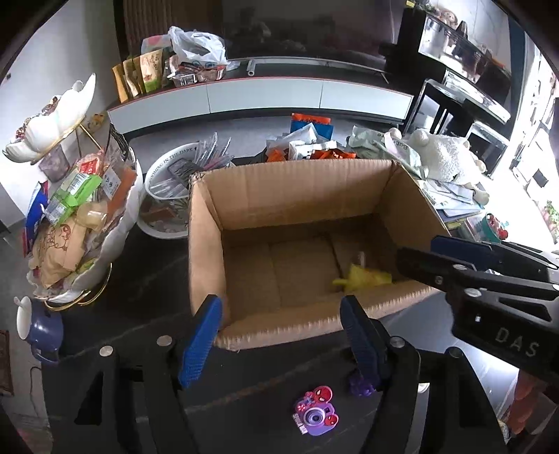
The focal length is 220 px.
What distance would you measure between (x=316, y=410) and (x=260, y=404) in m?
0.069

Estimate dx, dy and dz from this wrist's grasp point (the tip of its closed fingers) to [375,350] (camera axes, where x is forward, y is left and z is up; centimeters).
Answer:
(-6.2, -3.6, -0.6)

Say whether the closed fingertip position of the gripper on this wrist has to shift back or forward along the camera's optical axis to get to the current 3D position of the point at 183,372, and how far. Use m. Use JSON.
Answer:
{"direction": "back", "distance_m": 0.069}

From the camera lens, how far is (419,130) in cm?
34.1

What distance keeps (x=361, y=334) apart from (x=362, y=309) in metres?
0.017

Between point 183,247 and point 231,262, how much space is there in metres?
0.091

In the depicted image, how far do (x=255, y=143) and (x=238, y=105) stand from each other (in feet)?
0.850

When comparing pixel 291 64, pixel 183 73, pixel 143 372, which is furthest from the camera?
pixel 291 64

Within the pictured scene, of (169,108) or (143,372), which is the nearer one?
(143,372)

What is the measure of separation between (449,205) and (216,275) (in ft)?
1.586

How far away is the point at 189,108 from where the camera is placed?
0.979 meters

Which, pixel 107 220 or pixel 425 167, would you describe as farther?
pixel 425 167

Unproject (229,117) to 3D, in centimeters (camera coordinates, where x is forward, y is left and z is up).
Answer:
(109.0, 29.9, 73.4)

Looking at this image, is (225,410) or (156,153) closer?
(225,410)

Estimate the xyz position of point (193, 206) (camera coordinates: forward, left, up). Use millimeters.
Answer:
(166, 72, 30)

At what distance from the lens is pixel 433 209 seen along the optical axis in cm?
18.2

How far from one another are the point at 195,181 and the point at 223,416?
27.2 cm

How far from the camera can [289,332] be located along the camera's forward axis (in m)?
0.124

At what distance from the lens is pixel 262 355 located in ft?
0.796

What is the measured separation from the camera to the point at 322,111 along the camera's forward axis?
1121mm

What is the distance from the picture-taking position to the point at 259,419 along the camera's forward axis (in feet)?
0.646

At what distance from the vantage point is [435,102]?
3.977 ft

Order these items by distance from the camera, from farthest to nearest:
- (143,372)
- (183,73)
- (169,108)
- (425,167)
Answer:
(169,108) → (183,73) → (425,167) → (143,372)

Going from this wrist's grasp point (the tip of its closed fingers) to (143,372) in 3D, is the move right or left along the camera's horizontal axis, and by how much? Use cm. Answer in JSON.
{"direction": "left", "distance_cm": 4.7}

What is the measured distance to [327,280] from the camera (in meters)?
0.287

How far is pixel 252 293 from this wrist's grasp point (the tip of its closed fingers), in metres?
0.149

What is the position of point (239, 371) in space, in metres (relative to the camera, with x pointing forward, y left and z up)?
(0.230, 0.050, -0.160)
